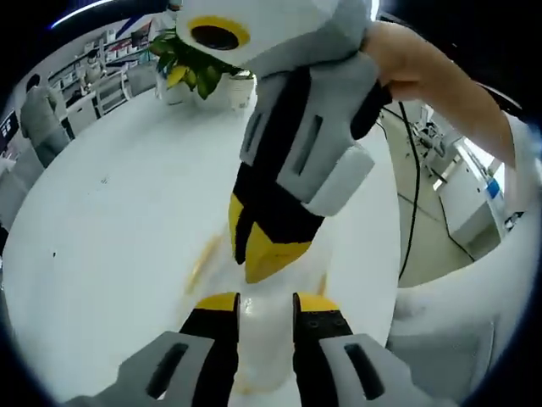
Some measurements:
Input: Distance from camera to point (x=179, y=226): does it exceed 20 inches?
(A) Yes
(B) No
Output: B
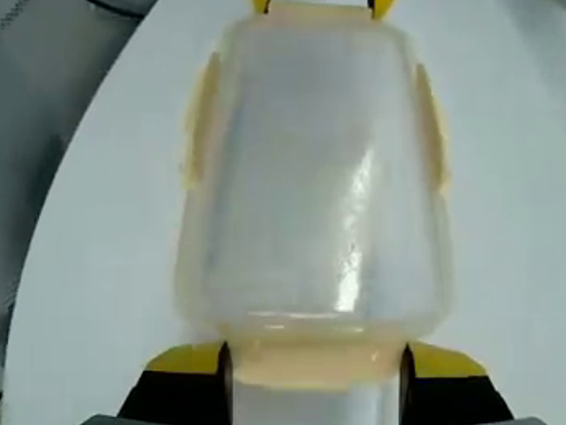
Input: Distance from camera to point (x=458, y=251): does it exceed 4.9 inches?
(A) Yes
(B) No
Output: A
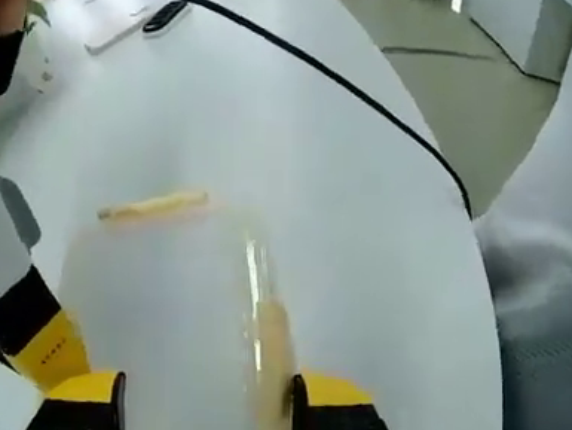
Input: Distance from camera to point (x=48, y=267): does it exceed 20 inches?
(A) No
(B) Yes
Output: A
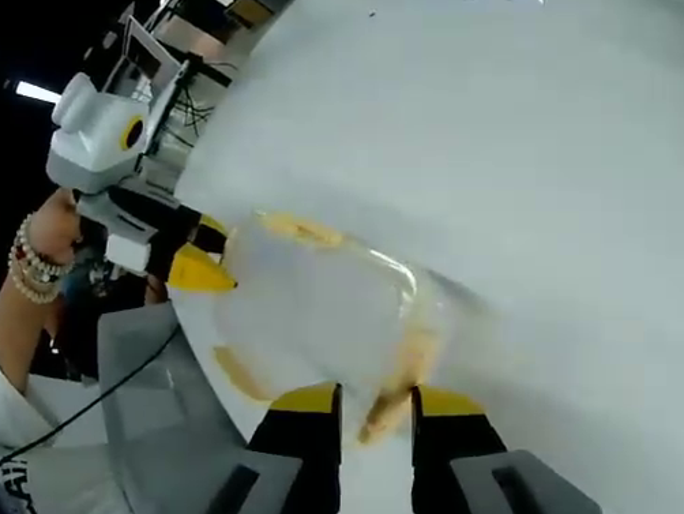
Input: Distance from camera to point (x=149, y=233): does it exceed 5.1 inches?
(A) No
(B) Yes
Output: B
